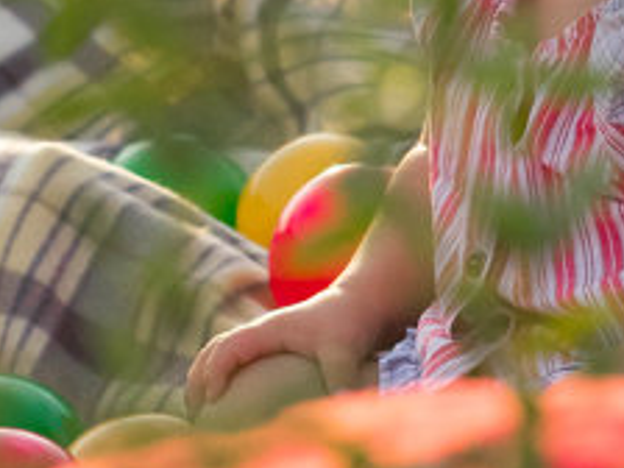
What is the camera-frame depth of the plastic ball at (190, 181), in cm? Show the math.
Edge pixels: (115, 155), (235, 220)
Real size parallel to the image plane ≈ 15.5 cm
Size in the image = sqrt((235 - 115)^2 + (220 - 155)^2) = 136 px
Focal length ≈ 2520 px
Depth = focal length * real size / size in the image = 2520 * 15.5 / 136 = 287.2 cm
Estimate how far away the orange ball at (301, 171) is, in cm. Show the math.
Edge pixels: (239, 234), (340, 133)
Real size parallel to the image plane ≈ 15.2 cm
Size in the image = sqrt((340 - 239)^2 + (234 - 133)^2) = 143 px
Depth = focal length * real size / size in the image = 2520 * 15.2 / 143 = 267.9 cm
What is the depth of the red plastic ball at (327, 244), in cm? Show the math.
Edge pixels: (358, 163), (279, 308)
Real size parallel to the image plane ≈ 15.7 cm
Size in the image = sqrt((358 - 279)^2 + (308 - 163)^2) = 165 px
Depth = focal length * real size / size in the image = 2520 * 15.7 / 165 = 239.8 cm
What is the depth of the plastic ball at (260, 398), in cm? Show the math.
Edge pixels: (195, 423), (317, 368)
Real size parallel to the image plane ≈ 11.9 cm
Size in the image = sqrt((317 - 195)^2 + (423 - 368)^2) = 134 px
Depth = focal length * real size / size in the image = 2520 * 11.9 / 134 = 223.8 cm
